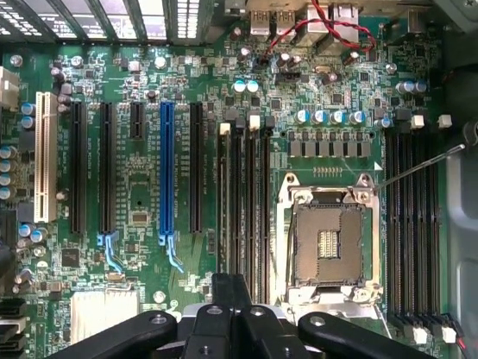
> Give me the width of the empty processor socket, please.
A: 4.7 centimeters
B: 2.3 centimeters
A
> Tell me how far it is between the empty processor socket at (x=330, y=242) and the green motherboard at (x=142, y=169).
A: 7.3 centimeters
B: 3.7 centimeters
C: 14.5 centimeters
C
